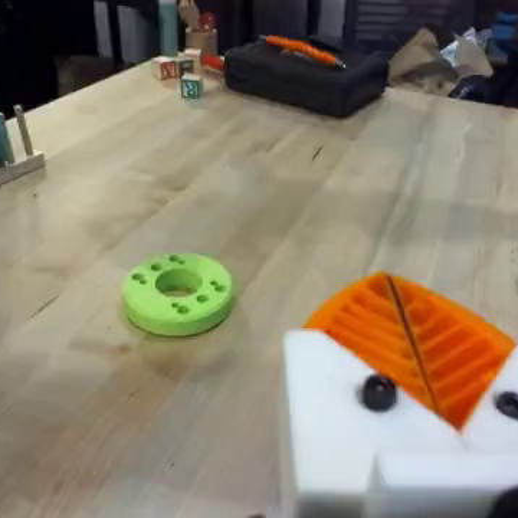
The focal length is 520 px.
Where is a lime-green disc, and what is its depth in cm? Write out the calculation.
Location: (177, 297)
Endpoints: (123, 294), (232, 294)
Size in pixels = 232 - 123 = 109 px
True size ~ 8.5 cm
Distance = focal length * true size / size in pixels = 520 * 8.5 / 109 = 40.6 cm
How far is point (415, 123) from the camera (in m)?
0.80
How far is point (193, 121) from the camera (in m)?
0.77
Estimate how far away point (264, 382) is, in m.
0.37
